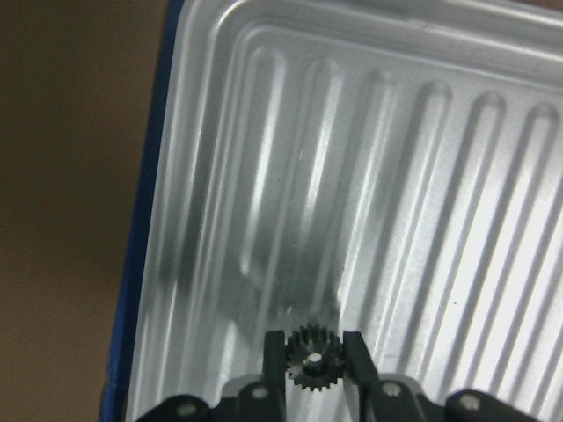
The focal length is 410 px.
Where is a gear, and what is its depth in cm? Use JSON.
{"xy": [313, 349], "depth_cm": 14.2}
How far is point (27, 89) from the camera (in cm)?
14.6
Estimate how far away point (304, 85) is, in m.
0.14
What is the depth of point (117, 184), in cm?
15.4
